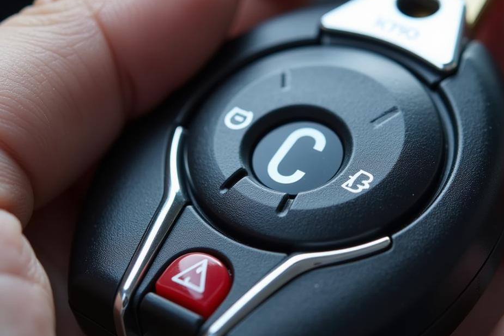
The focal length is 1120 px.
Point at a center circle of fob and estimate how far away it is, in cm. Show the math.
Location: (297, 157)
Opposite edges: (253, 167), (342, 147)
Size in the image = √((342 - 253)² + (167 - 147)²) = 91 px
Real size ≈ 1.2 cm
Distance = focal length · real size / size in the image = 1120 · 1.2 / 91 = 14.8 cm
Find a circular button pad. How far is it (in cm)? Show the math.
Location: (294, 160)
Opposite edges: (189, 169), (441, 129)
Size in the image = √((441 - 189)² + (169 - 129)²) = 255 px
Real size ≈ 3.3 cm
Distance = focal length · real size / size in the image = 1120 · 3.3 / 255 = 14.5 cm
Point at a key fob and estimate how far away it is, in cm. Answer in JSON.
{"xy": [303, 210], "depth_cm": 13.8}
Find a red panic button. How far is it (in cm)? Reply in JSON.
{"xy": [195, 283], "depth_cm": 13.3}
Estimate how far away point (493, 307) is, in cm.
16.1
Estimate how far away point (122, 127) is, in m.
0.161
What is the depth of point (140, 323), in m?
0.135
